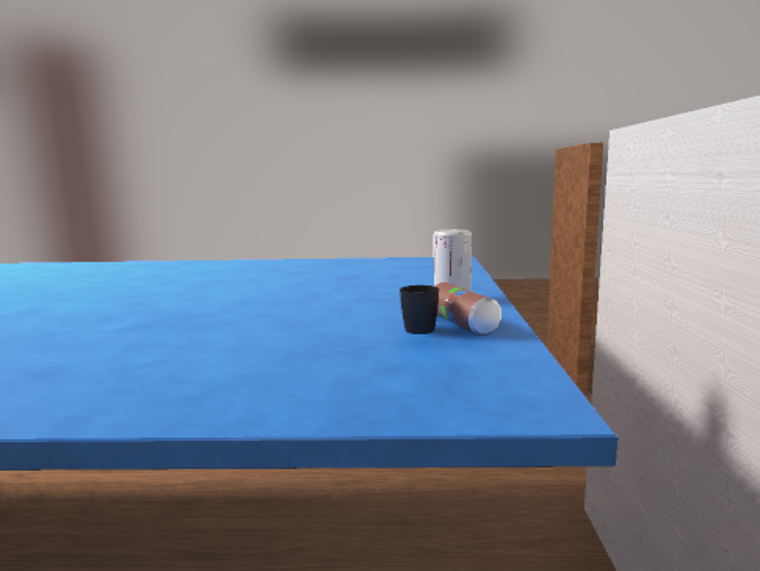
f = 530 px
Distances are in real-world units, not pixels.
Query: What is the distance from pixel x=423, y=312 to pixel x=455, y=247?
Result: 8 in
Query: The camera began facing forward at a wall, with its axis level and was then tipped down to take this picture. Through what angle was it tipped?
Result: 11 deg
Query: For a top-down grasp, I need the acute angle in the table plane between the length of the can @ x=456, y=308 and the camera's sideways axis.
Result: 69 deg
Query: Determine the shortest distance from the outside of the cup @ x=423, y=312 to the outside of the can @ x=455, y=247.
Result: 6 in
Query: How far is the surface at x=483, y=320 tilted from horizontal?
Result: 90 deg
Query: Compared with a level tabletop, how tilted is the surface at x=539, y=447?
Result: 90 deg
